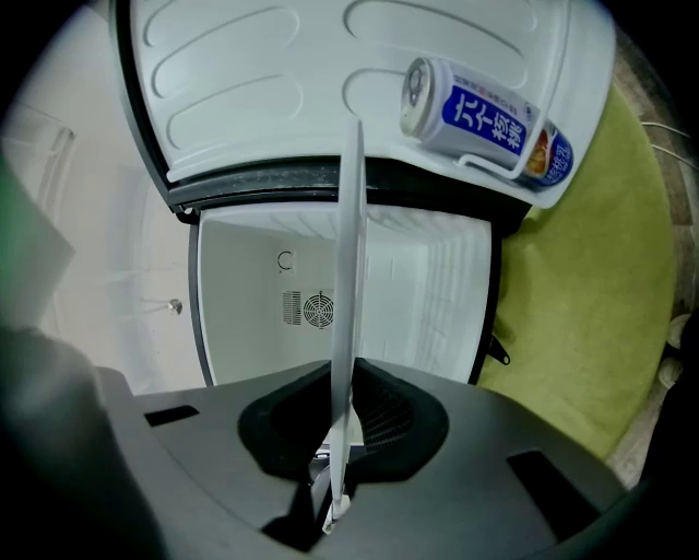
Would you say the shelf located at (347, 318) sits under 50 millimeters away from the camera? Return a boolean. false
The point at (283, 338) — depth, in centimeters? 42.3 centimeters
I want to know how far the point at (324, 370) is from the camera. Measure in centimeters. 8.7 centimeters
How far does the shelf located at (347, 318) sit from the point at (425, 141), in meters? 0.120 meters
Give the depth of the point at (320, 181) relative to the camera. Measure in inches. 5.3 inches
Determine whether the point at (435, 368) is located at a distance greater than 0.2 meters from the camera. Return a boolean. true
